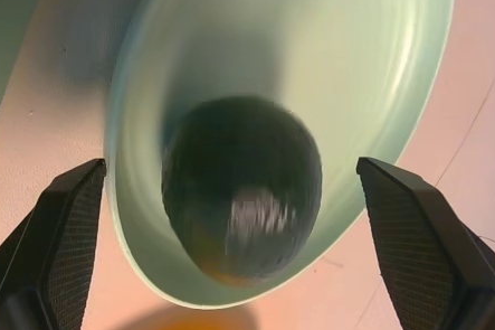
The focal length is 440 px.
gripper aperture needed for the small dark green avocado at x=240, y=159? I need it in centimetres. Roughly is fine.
around 6 centimetres

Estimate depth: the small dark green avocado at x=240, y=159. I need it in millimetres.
around 145 millimetres

